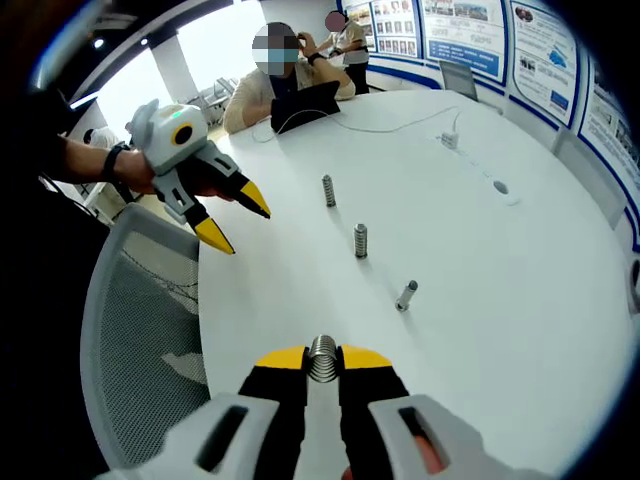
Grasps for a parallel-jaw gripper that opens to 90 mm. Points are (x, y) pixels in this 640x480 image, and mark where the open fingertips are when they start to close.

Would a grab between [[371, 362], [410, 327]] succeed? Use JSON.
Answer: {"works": false, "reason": "misses"}

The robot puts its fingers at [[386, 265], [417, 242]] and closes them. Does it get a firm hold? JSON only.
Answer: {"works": false, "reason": "misses"}

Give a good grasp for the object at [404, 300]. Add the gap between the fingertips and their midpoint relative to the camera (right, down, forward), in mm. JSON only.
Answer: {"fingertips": [[393, 311], [419, 284]], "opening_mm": 43, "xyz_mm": [87, 52, 205]}

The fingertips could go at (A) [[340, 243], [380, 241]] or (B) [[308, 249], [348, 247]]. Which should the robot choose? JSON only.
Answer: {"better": "A", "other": "misses"}

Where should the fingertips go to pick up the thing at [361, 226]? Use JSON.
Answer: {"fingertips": [[339, 239], [382, 249]]}

